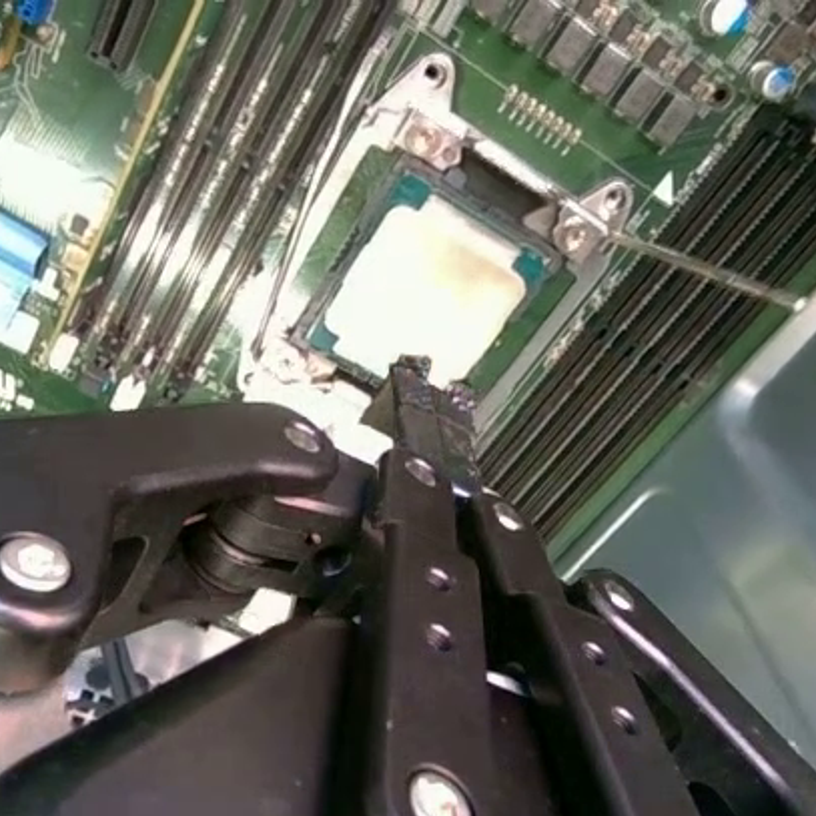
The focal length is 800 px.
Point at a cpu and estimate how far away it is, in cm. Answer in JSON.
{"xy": [426, 281], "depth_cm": 20.7}
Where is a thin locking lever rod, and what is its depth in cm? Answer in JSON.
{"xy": [704, 269], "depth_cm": 20.9}
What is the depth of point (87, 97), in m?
0.191
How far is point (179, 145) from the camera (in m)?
0.194
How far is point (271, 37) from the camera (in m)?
0.182
